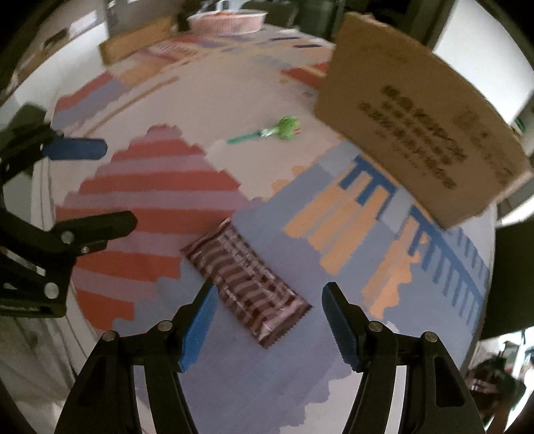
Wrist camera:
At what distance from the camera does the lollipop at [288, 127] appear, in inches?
7.6 inches.
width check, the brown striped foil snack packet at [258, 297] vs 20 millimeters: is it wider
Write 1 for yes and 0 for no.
1
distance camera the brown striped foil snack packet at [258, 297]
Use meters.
0.138 meters.
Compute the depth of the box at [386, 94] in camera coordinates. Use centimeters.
14.1 centimeters.
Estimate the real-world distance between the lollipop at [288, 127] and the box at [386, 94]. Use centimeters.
10.8 centimeters.
